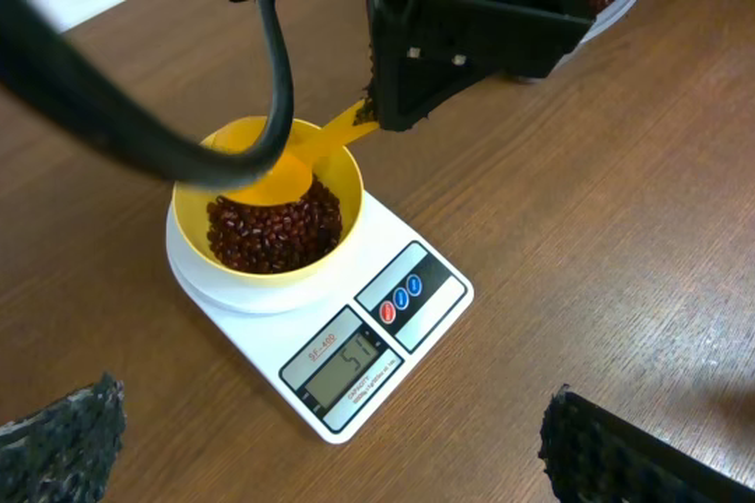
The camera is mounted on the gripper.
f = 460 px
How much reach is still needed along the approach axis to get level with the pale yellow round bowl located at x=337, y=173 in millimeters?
236
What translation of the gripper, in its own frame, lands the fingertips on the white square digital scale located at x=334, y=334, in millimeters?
left: 3, down: 116 and forward: 185
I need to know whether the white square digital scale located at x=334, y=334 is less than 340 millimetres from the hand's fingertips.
Yes.
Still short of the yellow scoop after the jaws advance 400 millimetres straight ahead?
No.
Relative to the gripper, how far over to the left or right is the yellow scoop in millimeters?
left: 35
